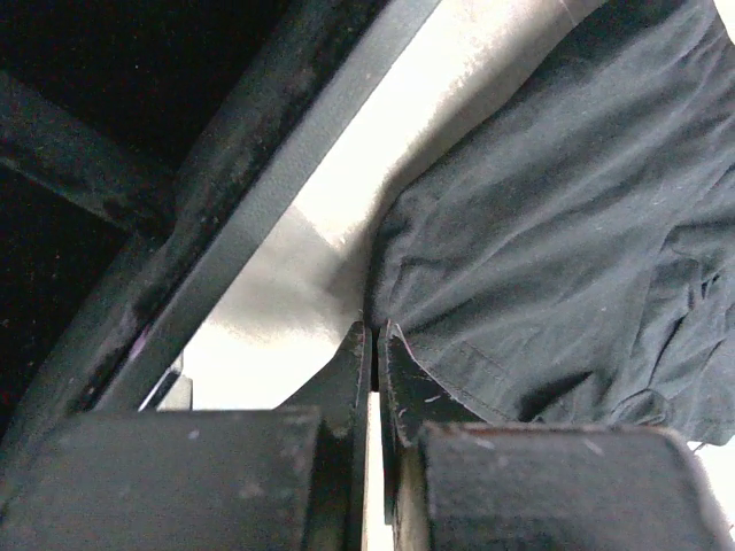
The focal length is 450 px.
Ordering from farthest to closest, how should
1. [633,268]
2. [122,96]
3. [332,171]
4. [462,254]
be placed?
[633,268] > [462,254] > [332,171] > [122,96]

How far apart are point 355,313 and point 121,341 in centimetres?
10.4

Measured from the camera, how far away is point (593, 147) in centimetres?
16.5

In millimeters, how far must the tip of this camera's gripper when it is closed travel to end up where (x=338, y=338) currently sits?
20

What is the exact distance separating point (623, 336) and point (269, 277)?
6.50 inches

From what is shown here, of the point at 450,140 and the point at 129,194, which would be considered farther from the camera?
the point at 450,140

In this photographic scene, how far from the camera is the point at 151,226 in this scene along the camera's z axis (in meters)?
0.074

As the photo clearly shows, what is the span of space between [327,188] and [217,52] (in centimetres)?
4.8

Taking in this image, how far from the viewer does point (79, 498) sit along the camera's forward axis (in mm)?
30

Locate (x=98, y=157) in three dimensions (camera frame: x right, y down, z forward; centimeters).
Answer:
(-5.4, -2.3, 8.7)

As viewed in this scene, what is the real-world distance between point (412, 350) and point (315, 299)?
1.68 inches

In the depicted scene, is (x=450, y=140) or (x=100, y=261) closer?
(x=100, y=261)

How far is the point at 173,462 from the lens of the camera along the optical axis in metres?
0.032

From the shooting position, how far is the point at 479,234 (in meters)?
0.161

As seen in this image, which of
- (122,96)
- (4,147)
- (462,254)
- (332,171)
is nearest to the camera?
(4,147)

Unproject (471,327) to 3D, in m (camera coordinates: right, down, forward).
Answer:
(0.038, 0.020, 0.173)

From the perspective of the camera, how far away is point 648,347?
0.214 m

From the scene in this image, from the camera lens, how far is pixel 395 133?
0.142 metres

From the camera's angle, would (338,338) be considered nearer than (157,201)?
No

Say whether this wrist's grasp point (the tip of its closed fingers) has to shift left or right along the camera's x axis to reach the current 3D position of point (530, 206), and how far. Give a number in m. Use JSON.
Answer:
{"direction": "right", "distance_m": 0.056}

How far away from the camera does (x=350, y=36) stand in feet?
0.189

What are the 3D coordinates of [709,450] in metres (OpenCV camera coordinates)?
(0.222, 0.115, 0.293)

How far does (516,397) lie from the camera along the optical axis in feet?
0.661

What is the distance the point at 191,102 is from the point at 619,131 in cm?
14.8

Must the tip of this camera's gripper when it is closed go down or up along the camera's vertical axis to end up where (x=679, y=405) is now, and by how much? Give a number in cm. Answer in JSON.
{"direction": "down", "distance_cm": 5.3}

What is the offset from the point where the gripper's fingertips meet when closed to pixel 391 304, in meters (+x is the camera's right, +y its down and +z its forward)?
(0.005, -0.009, 0.009)

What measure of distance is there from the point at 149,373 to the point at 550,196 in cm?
14.6
